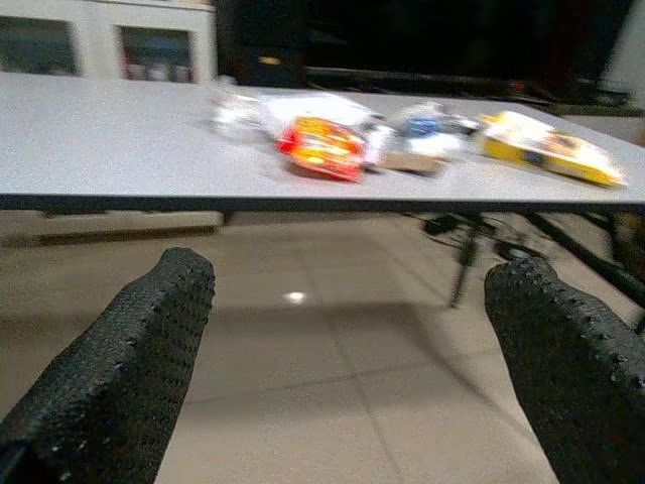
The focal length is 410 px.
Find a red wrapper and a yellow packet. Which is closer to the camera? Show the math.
Red wrapper: pixel (323, 147), depth ~ 50.0 cm
Yellow packet: pixel (548, 149), depth ~ 59.5 cm
Compare the depths: 50.0 < 59.5
Answer: red wrapper
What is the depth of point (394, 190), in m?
0.483
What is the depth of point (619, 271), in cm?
80.3
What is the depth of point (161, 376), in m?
0.074
